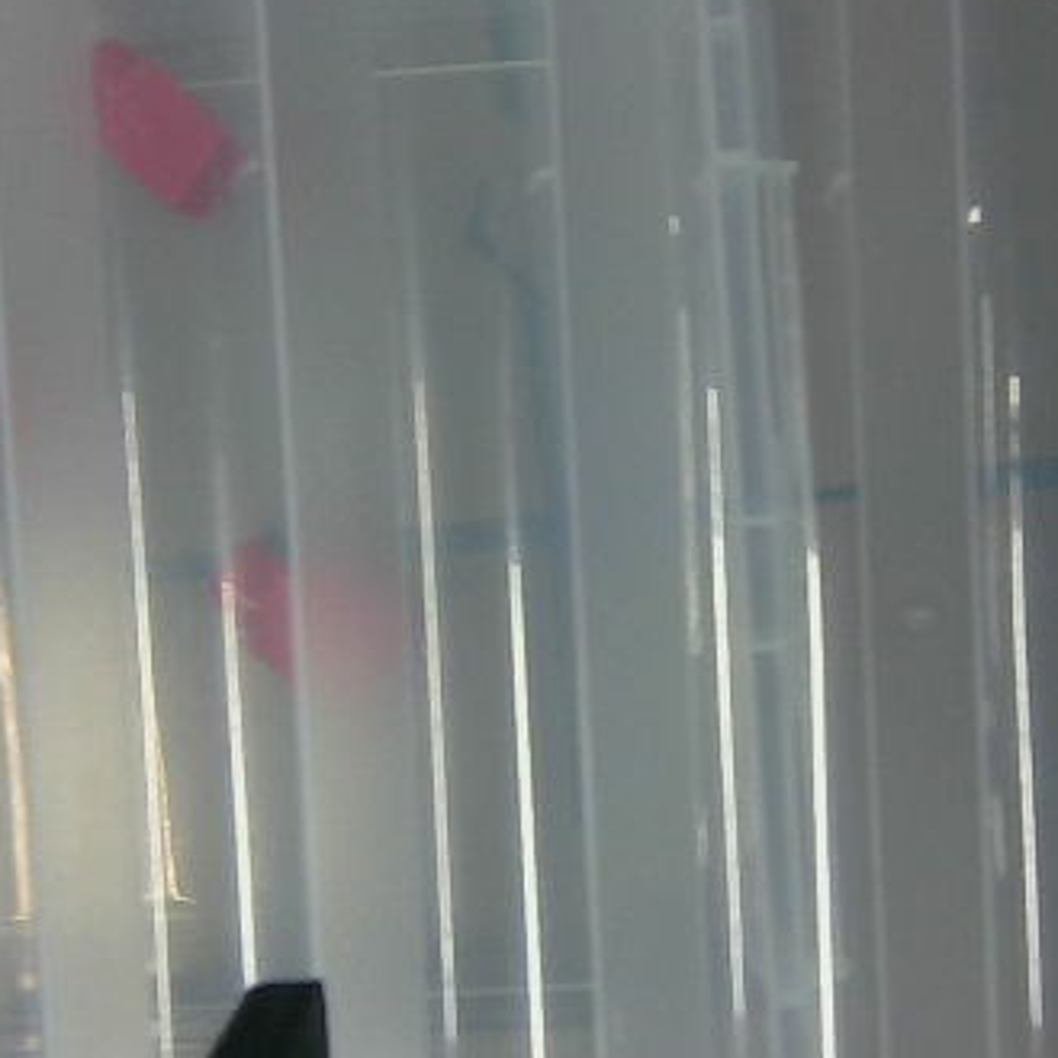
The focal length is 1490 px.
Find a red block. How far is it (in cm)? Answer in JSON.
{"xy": [162, 133], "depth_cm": 31.1}
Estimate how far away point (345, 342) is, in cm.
31.4
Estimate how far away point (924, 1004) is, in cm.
32.1
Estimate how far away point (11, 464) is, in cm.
31.4
